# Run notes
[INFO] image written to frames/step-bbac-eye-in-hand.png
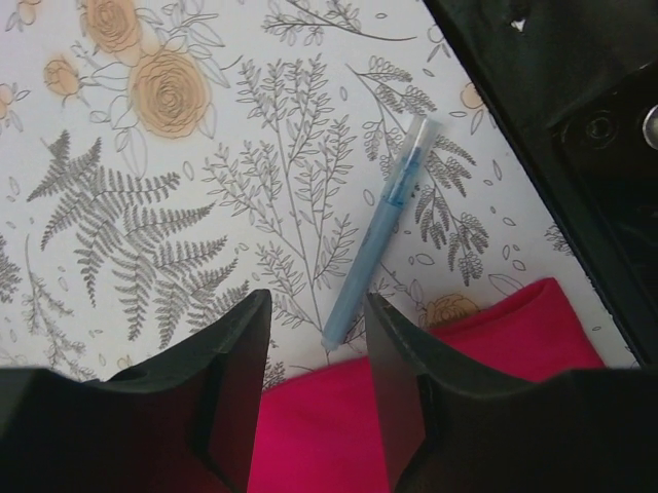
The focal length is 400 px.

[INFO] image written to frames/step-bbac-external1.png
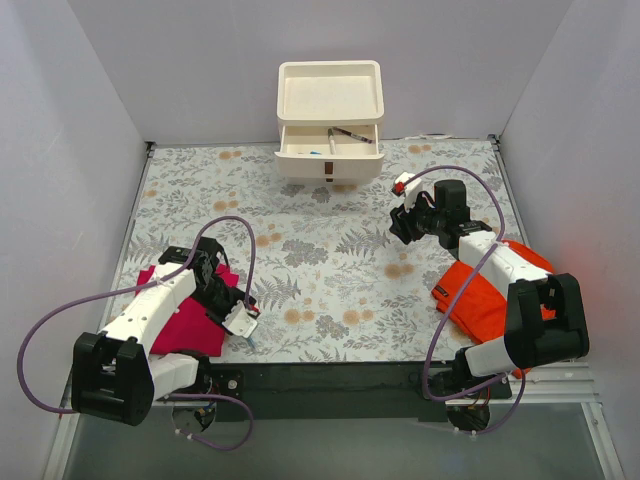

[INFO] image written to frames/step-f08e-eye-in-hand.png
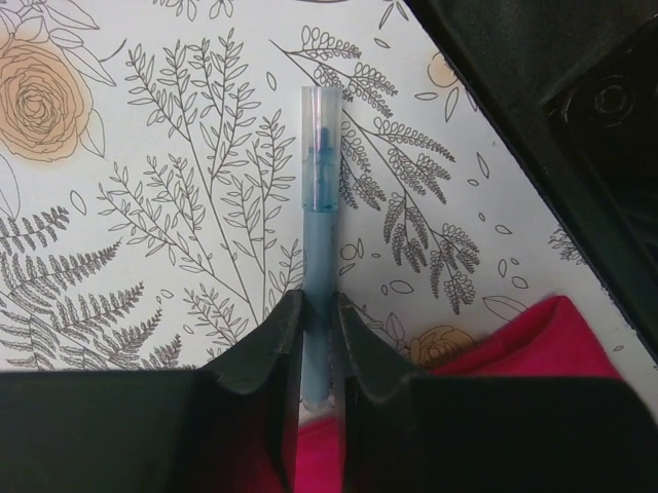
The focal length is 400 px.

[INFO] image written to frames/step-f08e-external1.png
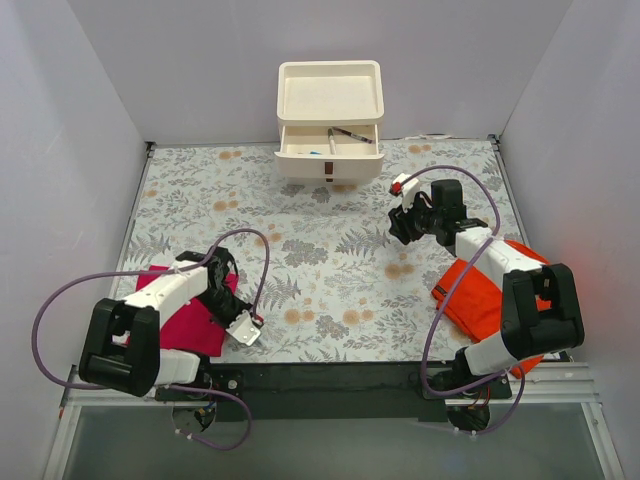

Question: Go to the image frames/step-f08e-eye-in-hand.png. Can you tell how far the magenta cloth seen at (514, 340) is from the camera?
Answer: The distance between the camera and the magenta cloth seen at (514, 340) comes out to 14.0cm.

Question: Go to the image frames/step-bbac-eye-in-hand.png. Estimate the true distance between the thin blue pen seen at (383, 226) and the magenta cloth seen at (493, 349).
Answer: The thin blue pen seen at (383, 226) and the magenta cloth seen at (493, 349) sit about 7.3cm from each other.

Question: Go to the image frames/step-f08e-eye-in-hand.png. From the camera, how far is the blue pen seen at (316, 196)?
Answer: The depth of the blue pen seen at (316, 196) is 13.4cm.

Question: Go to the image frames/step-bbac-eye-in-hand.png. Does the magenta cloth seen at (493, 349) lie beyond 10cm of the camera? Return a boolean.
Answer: True

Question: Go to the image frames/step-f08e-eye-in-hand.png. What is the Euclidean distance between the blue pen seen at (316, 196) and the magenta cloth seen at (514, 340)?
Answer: The distance from the blue pen seen at (316, 196) to the magenta cloth seen at (514, 340) is 8.5cm.

